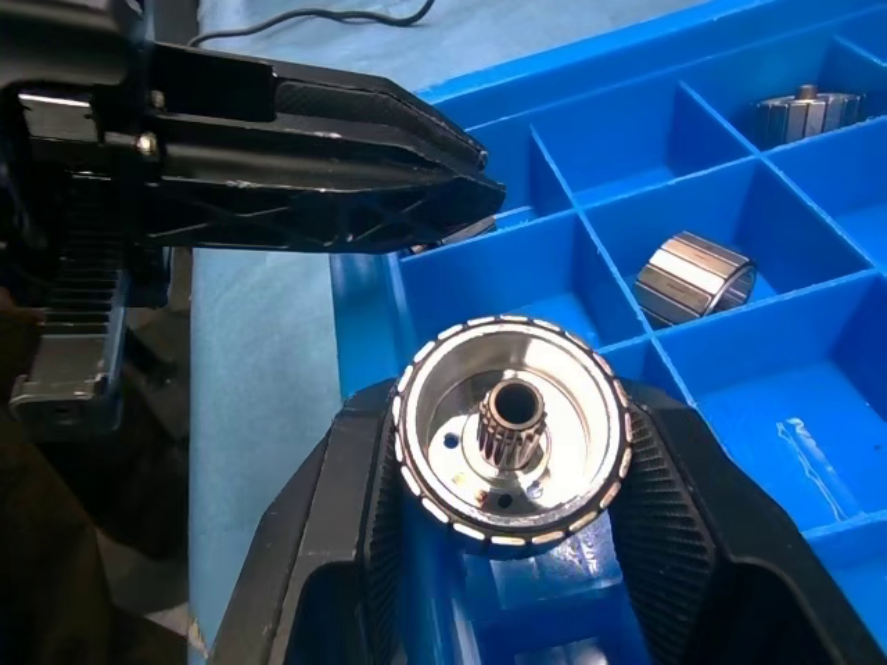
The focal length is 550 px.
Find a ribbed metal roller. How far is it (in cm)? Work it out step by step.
Pixel: (553, 417)
Opposite edges: (407, 366), (613, 496)
Size in pixels = √((613 - 407)² + (496 - 366)²) = 244 px
True size ≈ 3.5 cm
Depth = focal length · true size / size in pixels = 550 · 3.5 / 244 = 7.9 cm
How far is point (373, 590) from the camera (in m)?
0.064
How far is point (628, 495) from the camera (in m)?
0.083
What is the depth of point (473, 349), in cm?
8.8
